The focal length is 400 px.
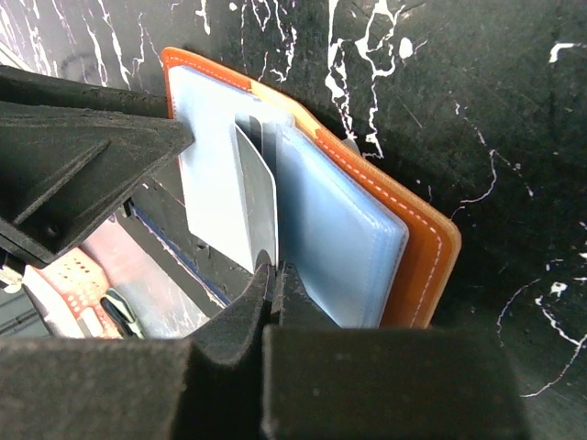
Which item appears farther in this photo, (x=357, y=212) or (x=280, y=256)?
(x=280, y=256)

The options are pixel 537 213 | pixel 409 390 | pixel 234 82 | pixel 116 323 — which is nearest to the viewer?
pixel 409 390

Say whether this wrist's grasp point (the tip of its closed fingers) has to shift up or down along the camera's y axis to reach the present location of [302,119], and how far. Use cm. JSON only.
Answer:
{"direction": "up", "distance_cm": 5.3}

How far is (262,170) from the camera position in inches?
5.42

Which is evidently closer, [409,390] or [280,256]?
[409,390]

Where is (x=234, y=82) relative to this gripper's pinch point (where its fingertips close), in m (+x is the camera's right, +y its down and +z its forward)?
(-0.017, -0.073, 0.008)

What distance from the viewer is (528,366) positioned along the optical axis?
0.119 meters

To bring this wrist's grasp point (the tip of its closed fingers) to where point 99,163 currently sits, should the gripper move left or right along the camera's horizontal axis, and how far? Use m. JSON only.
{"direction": "left", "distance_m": 0.079}

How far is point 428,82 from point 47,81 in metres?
0.164

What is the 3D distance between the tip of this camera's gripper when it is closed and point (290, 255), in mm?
8

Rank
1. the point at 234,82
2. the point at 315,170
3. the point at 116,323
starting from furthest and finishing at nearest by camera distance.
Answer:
the point at 116,323
the point at 234,82
the point at 315,170

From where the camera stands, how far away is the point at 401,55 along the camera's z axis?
104mm

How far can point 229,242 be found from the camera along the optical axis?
0.200 meters

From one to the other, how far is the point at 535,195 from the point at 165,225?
0.920 feet

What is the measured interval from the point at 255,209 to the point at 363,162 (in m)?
0.058

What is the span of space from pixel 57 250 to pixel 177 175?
0.307 ft

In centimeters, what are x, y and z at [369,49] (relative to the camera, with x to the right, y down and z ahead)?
(2.1, -4.7, 11.0)

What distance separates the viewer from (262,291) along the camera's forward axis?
4.41 inches

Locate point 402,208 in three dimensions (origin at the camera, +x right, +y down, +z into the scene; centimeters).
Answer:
(2.9, -0.3, 10.4)

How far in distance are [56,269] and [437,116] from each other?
0.762 m

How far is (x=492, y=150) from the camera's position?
97 millimetres

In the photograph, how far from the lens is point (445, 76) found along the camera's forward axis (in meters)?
0.097

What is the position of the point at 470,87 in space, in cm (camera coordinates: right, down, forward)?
(4.2, -3.2, 9.4)

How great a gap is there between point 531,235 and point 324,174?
0.189 feet

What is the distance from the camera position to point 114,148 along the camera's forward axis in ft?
0.573

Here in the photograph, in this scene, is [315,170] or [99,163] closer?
[315,170]

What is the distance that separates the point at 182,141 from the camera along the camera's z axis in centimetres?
18.4
